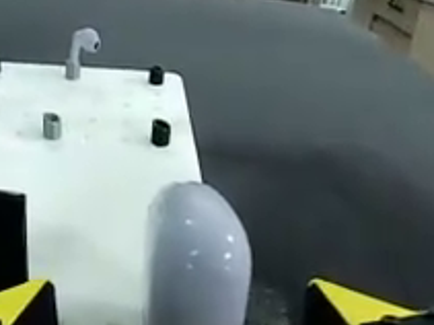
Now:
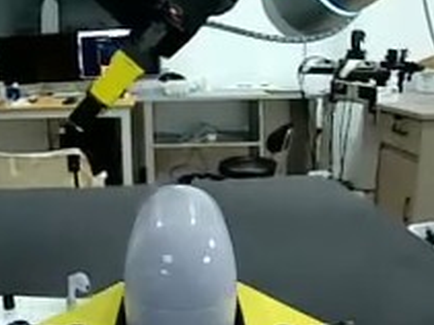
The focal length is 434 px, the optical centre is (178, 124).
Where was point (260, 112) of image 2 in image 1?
out of view
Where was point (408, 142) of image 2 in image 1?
[402, 20]
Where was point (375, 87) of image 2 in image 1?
out of view
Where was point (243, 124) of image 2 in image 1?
out of view
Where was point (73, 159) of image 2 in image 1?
out of view
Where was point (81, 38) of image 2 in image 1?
out of view
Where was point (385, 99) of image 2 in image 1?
out of view
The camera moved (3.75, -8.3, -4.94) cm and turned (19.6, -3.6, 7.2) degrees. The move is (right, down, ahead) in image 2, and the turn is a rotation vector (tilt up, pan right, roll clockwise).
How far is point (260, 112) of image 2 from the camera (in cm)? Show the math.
In image 1: out of view, so can't triangulate
Depth by eye ≈ 265.6 cm
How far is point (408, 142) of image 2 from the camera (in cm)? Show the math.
In image 1: (402, 20)
Lens distortion: too large to triangulate
Depth by eye ≈ 174.3 cm
